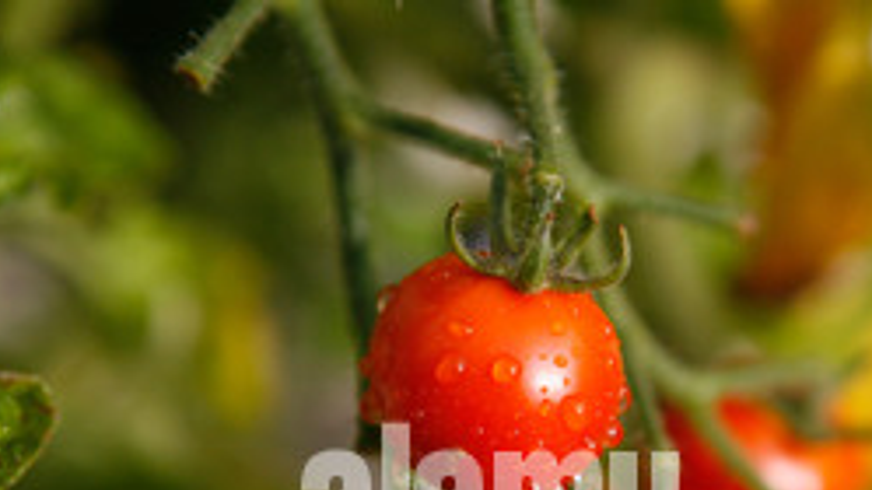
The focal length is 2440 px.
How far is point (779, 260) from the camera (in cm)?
38.3
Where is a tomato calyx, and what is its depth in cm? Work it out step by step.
Pixel: (534, 236)
Opposite edges: (450, 211), (632, 264)
Span in pixels = sqrt((632 - 450)^2 + (264 - 211)^2) = 190 px
Actual span: about 1.9 cm
Depth = focal length * actual span / span in pixels = 2440 * 1.9 / 190 = 24.4 cm
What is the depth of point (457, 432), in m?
0.245
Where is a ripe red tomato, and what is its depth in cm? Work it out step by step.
Pixel: (495, 372)
Opposite edges: (372, 337), (621, 411)
Span in pixels = sqrt((621 - 372)^2 + (411 - 337)^2) = 260 px
Actual span: about 2.6 cm
Depth = focal length * actual span / span in pixels = 2440 * 2.6 / 260 = 24.4 cm
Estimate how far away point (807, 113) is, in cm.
35.8
